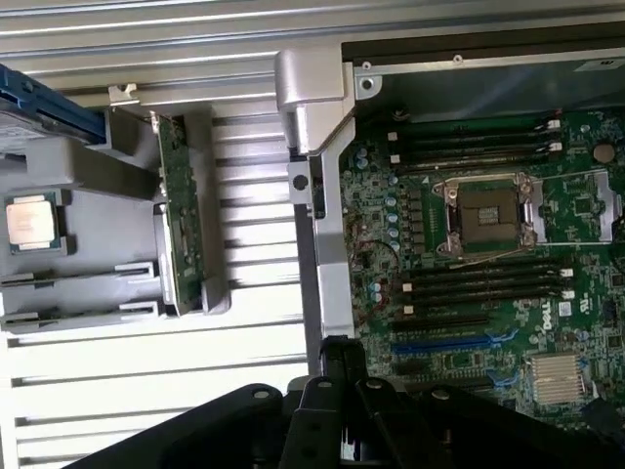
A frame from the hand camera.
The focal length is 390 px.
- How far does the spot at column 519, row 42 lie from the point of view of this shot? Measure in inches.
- approx. 8.2 in
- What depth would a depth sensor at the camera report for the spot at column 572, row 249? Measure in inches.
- approx. 14.2 in
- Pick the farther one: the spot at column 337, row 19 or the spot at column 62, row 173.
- the spot at column 337, row 19
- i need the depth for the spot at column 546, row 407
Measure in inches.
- approx. 14.4 in
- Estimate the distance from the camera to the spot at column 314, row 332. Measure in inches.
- approx. 14.4 in
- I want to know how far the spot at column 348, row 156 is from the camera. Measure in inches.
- approx. 14.2 in
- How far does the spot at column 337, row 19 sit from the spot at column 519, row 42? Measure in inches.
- approx. 8.4 in
